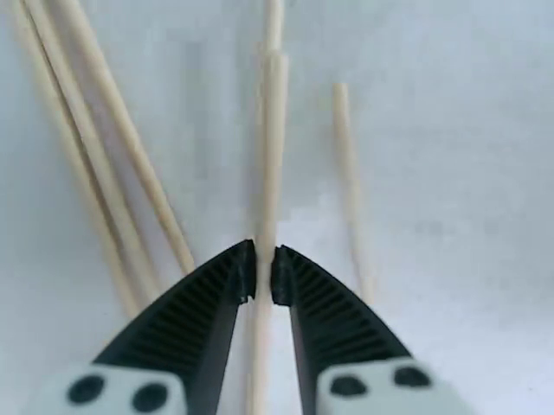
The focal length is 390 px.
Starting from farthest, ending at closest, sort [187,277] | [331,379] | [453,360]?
[453,360], [187,277], [331,379]

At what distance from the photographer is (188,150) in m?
0.138

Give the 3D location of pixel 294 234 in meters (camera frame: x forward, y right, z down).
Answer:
(0.148, 0.008, 0.012)

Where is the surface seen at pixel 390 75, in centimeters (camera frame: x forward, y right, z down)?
(13.0, 3.9, -4.2)

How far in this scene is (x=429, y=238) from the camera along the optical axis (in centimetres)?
14.8

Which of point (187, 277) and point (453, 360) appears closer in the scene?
point (187, 277)

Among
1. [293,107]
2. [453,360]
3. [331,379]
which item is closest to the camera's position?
[331,379]

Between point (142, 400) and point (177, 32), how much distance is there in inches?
4.17

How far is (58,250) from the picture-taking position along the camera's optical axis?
0.484 feet

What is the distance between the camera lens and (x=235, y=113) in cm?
13.4

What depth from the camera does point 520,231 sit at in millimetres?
146

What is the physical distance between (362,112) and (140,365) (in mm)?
101

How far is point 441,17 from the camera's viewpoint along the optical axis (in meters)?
0.124

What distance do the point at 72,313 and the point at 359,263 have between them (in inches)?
4.51

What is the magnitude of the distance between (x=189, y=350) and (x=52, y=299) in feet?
0.309

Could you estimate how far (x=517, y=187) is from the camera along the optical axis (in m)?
0.141

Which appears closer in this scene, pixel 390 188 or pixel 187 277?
pixel 187 277

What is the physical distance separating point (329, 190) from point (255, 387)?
92 millimetres

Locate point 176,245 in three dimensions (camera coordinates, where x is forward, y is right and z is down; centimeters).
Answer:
(15.0, -3.7, 1.7)

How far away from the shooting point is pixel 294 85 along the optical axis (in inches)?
5.18

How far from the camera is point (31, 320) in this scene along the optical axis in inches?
6.17

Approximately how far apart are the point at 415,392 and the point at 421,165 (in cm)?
8.6

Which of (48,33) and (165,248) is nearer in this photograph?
(48,33)
